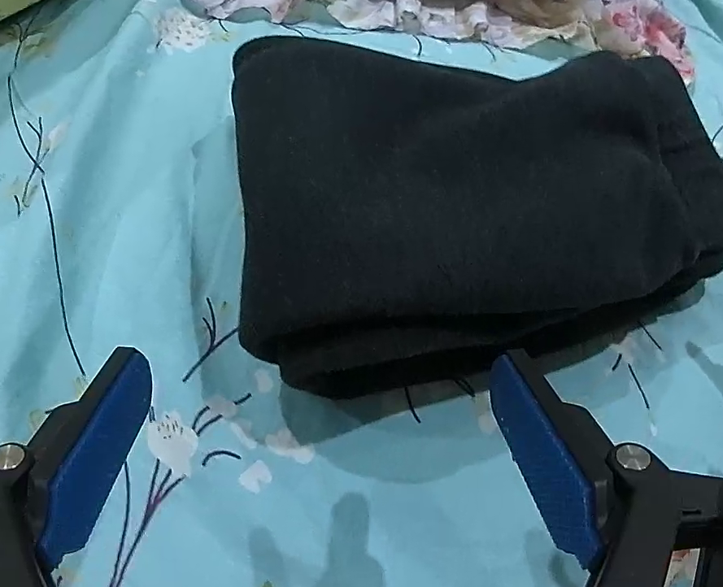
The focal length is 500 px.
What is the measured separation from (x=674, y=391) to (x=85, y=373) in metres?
0.26

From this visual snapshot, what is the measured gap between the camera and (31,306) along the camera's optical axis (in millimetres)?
178

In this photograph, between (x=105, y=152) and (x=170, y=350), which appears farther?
(x=105, y=152)

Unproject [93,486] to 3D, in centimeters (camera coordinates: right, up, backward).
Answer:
(-4.9, -3.8, -8.0)

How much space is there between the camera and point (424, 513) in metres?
0.17

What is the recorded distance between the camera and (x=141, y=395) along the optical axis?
10.9cm

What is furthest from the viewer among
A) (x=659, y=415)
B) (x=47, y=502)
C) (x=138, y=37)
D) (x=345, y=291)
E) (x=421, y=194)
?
(x=138, y=37)

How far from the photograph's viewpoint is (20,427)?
0.521ft

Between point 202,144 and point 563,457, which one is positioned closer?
point 563,457

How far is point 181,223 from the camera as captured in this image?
0.748ft

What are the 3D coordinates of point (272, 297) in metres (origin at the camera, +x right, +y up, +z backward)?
(-0.027, -0.002, -0.150)

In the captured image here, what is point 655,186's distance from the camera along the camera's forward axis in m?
0.20

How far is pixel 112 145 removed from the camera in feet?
0.79

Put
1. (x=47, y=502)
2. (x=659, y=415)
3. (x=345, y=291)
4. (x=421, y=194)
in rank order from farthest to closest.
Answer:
(x=659, y=415), (x=421, y=194), (x=345, y=291), (x=47, y=502)

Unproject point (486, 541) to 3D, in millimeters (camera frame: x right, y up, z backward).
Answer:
(47, -92, -165)

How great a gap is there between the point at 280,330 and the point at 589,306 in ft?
0.38

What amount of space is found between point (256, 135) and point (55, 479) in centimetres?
14.7

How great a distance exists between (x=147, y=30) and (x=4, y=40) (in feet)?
0.41

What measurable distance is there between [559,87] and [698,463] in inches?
7.45

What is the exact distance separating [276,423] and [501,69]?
0.28 metres

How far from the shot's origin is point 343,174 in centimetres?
16.9

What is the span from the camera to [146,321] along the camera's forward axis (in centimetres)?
19.8

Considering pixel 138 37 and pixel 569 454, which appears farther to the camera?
pixel 138 37
